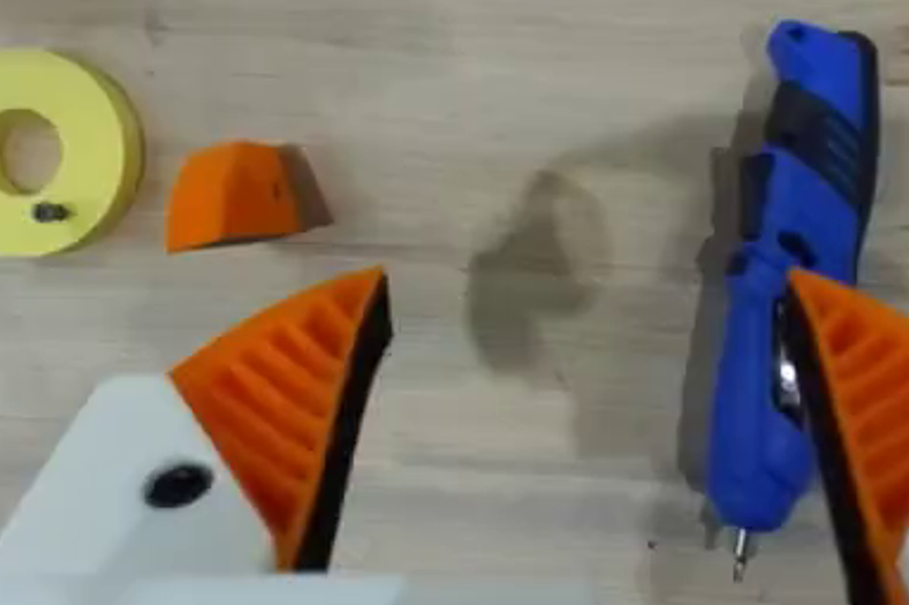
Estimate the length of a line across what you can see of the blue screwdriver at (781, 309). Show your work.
True size: about 22.9 cm
Endpoints: (733, 552), (837, 33)
Size in the image = sqrt((837 - 733)^2 + (552 - 33)^2) = 529 px
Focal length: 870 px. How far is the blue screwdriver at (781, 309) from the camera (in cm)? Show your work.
Depth = focal length * true size / size in the image = 870 * 22.9 / 529 = 37.7 cm
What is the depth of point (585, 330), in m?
0.385
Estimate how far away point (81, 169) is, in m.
0.367
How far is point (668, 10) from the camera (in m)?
0.377
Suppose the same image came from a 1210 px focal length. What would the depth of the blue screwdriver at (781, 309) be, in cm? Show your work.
Depth = focal length * true size / size in the image = 1210 * 22.9 / 529 = 52.4 cm
